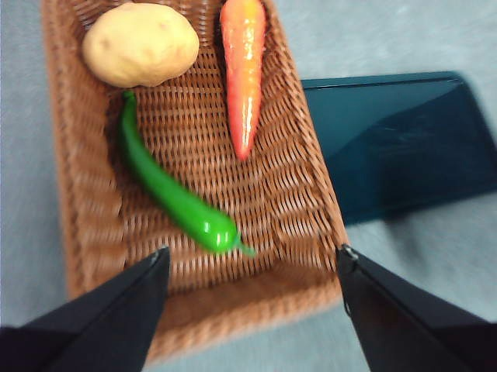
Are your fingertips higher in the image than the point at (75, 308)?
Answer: Yes.
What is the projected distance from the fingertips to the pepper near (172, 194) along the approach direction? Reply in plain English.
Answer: The forward distance from the fingertips along the gripper's axis to the pepper near (172, 194) is 5.5 inches.
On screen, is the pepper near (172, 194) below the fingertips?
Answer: No.
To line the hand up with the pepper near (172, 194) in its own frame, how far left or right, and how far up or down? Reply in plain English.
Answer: The sideways and vertical offset from the gripper's axis to the pepper near (172, 194) is 2.5 inches left and 1.2 inches down.
